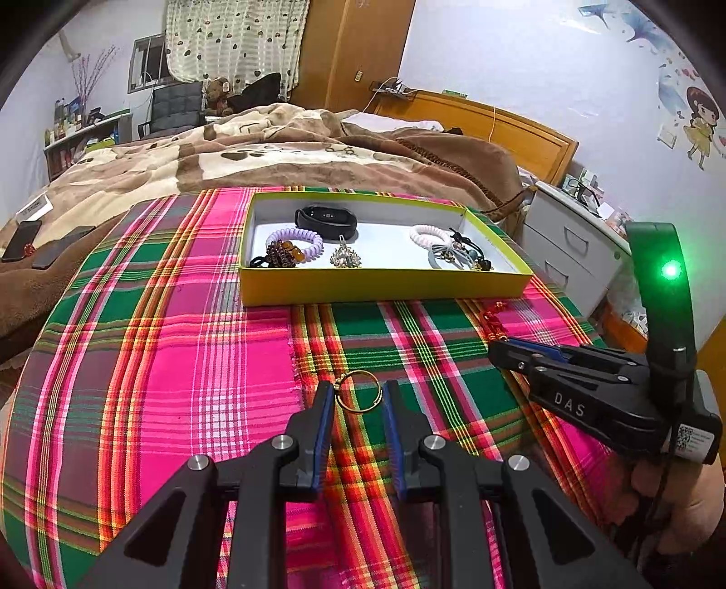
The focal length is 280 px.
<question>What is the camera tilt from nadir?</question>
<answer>About 51 degrees.</answer>
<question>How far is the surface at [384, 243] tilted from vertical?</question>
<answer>About 89 degrees.</answer>
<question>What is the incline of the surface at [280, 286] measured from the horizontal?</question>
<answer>About 88 degrees.</answer>
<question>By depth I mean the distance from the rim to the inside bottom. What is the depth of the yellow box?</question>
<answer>About 0.030 m.</answer>
